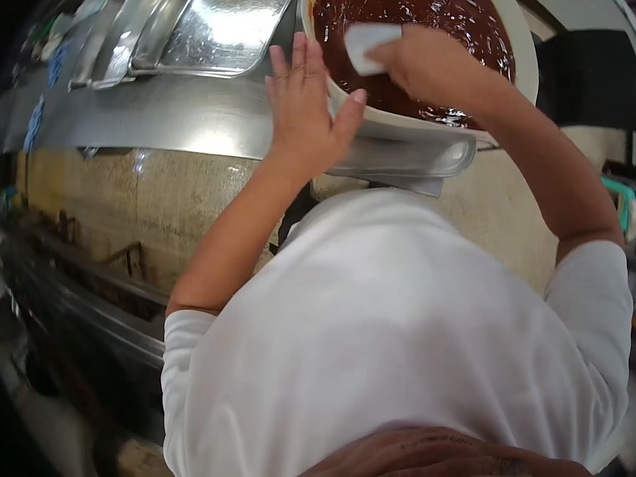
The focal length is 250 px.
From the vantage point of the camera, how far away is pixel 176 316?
0.797 feet

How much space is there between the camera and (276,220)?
27.5 cm

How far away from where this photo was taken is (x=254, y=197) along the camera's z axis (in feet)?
0.865

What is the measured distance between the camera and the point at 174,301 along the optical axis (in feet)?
0.871

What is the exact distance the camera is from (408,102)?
27.1 centimetres

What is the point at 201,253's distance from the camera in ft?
0.880

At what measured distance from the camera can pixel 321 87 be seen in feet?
0.701

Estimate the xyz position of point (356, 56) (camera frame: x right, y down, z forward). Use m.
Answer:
(0.040, -0.217, 0.230)

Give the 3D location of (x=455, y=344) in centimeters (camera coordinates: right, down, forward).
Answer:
(8.6, 7.0, 12.9)

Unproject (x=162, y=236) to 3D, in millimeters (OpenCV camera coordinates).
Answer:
(-1051, -4, 1402)

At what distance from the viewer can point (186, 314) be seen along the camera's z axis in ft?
0.776

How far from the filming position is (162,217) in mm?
1359
